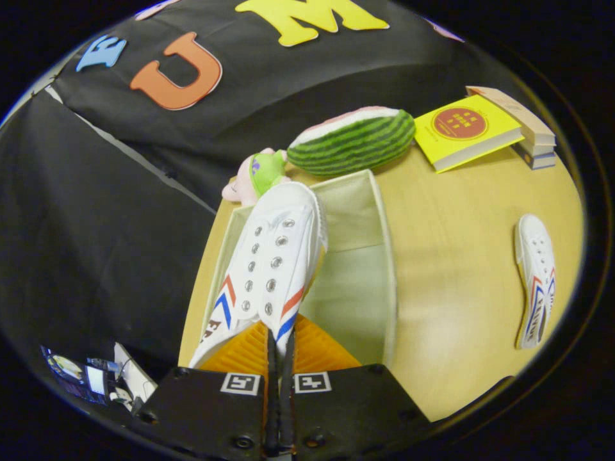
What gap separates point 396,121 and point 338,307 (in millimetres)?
405

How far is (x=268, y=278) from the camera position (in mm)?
135

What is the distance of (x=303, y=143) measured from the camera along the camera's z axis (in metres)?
0.370

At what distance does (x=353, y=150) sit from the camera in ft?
1.152

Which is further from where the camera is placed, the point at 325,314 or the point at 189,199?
the point at 189,199

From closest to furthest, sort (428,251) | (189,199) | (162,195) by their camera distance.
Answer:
(428,251), (162,195), (189,199)

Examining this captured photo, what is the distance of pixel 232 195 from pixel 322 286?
0.382 meters

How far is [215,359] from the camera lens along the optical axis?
0.077 m

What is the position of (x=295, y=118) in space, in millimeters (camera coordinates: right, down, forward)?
(-24, -397, 551)

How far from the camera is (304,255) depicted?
137mm

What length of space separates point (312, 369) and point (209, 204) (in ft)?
3.247

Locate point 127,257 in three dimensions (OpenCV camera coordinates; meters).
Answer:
(-0.664, 0.114, 0.545)

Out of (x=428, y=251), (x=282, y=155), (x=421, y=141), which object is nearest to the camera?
(x=428, y=251)

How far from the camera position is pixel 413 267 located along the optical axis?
285mm

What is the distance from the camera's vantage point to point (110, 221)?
49.5 cm

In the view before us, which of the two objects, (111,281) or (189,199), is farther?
(189,199)

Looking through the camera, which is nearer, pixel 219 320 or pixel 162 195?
pixel 219 320

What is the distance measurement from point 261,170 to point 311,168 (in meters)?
0.110

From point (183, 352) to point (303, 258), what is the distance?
0.454 m

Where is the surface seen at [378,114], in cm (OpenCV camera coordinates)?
(14.8, -25.5, 32.3)

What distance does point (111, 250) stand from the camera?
1.609 ft

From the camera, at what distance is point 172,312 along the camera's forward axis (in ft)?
2.138

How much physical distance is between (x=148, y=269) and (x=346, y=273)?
737 mm
